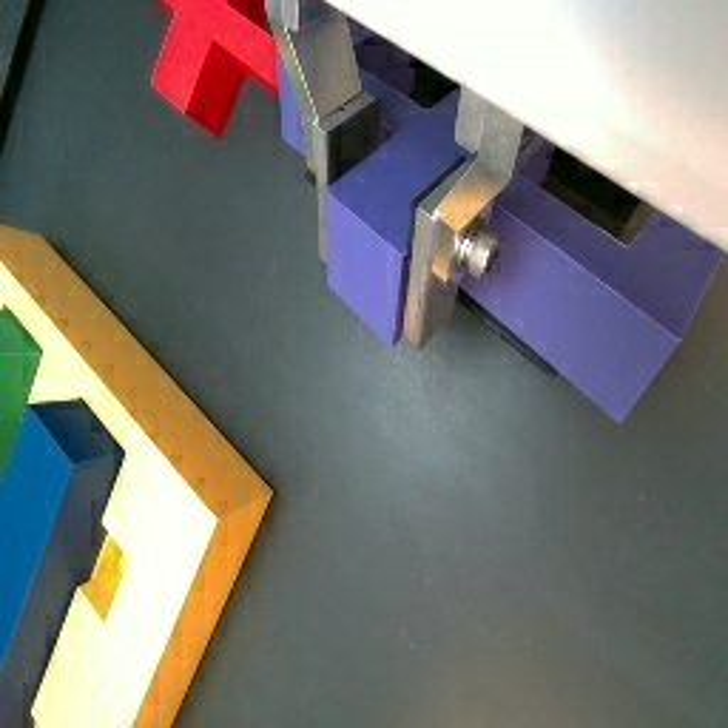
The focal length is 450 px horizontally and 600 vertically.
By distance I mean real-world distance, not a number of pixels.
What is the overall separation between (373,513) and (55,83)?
322 mm

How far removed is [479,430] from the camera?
0.718ft

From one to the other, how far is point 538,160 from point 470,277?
51 millimetres

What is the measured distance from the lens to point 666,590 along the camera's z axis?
0.191 metres

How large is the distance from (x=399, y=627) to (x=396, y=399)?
90 millimetres

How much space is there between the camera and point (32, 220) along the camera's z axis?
329 millimetres

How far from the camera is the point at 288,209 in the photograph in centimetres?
25.4

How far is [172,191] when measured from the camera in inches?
11.15

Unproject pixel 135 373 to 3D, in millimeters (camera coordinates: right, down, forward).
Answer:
(-128, 3, 258)

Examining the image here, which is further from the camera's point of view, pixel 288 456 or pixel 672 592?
pixel 288 456

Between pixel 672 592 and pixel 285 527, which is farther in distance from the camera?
pixel 285 527

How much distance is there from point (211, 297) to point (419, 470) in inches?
5.81

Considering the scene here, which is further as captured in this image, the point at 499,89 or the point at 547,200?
the point at 547,200

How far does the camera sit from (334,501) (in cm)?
24.5

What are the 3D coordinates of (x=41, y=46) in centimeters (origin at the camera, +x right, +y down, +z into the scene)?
(-23.1, -17.7, 32.5)

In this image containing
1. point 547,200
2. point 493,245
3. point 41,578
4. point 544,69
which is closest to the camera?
point 544,69

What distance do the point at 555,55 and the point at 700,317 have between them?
171 millimetres

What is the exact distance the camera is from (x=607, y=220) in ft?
0.615

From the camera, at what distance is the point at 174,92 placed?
0.245m

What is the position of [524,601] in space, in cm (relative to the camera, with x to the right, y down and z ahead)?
(8.1, 8.4, 21.1)

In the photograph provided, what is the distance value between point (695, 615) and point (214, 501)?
21.6cm

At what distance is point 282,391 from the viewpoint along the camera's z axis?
256mm

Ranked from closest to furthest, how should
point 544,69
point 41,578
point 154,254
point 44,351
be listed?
point 544,69
point 41,578
point 44,351
point 154,254
